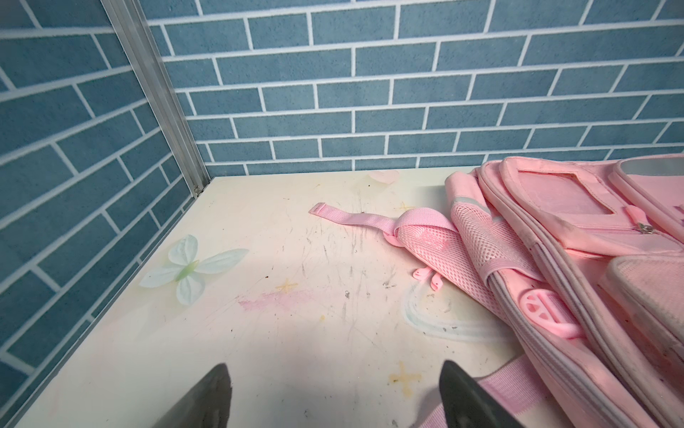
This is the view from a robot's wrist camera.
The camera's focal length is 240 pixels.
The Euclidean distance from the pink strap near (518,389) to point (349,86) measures 40.8 centimeters.
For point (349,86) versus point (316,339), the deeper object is point (349,86).
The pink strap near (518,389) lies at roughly 17.2 centimeters from the camera.
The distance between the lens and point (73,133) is 29.6 centimeters.
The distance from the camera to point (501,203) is 26.4 centimeters.
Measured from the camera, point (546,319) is 16.9 centimeters away.
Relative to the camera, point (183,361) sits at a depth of 20.8 centimeters.
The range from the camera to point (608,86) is 37.5 centimeters.
